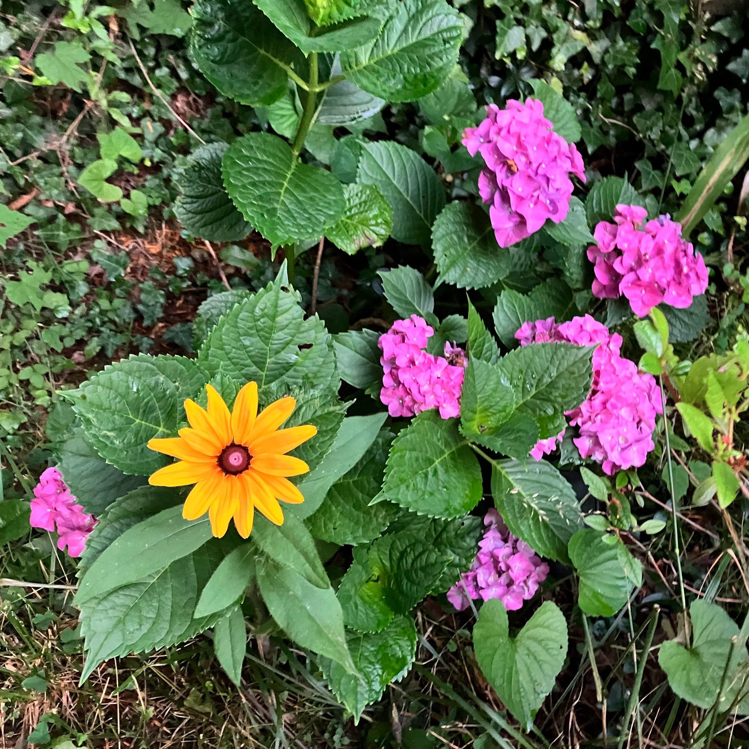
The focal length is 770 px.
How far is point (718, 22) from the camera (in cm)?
69.4
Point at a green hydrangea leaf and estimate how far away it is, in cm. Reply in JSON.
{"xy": [136, 407], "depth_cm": 47.1}
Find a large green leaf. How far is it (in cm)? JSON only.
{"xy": [143, 551], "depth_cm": 44.9}
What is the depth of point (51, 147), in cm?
65.4
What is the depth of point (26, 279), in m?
0.643
